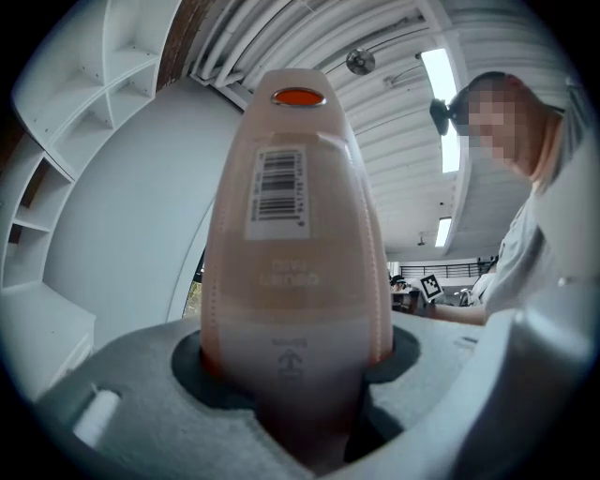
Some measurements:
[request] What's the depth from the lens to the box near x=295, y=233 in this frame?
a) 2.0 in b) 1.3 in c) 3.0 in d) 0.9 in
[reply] c) 3.0 in
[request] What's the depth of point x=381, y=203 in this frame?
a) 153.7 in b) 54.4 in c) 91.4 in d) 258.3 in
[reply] c) 91.4 in
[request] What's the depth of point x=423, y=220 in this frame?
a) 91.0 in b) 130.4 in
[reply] a) 91.0 in
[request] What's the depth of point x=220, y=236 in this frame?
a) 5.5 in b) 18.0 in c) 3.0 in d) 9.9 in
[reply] c) 3.0 in
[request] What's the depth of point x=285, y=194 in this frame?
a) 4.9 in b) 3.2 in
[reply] b) 3.2 in
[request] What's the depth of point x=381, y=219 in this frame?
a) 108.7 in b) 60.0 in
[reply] a) 108.7 in
